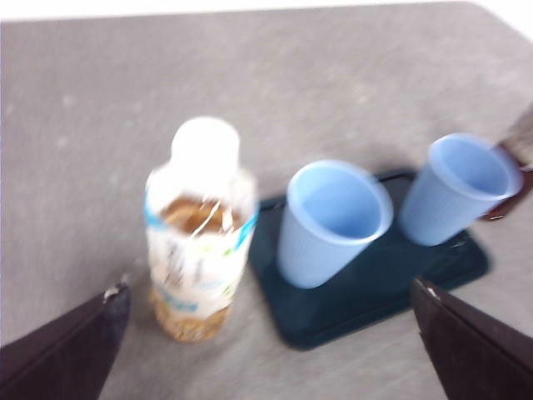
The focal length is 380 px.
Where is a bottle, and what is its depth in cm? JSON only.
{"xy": [201, 200], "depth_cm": 19.2}
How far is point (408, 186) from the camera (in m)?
0.493
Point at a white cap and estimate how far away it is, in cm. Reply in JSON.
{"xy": [204, 157], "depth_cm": 17.7}
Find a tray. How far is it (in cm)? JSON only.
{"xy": [369, 291], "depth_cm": 38.5}
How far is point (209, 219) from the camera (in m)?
0.196
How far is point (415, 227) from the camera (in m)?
0.423
